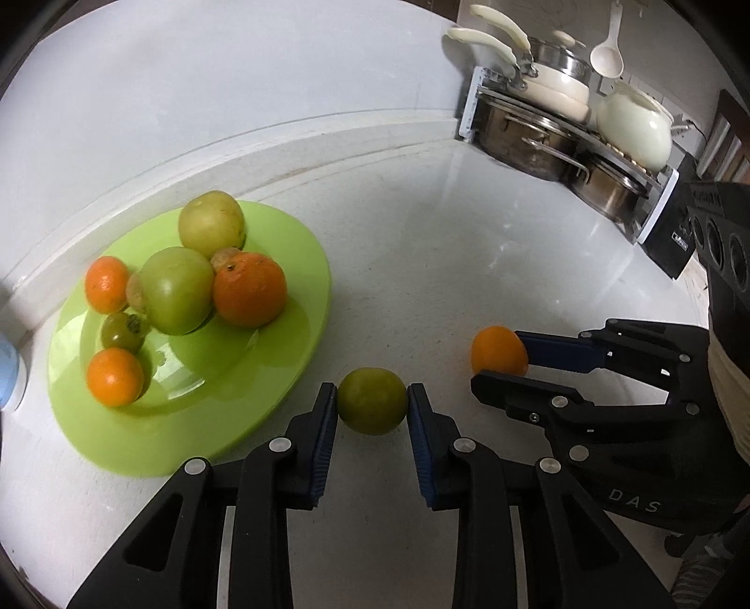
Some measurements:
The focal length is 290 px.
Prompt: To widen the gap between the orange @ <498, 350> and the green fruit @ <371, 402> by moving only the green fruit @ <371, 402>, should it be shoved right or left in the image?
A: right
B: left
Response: B

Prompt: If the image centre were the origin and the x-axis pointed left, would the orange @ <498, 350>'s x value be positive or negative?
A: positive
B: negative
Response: B

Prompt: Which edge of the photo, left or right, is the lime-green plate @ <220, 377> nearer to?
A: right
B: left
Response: B

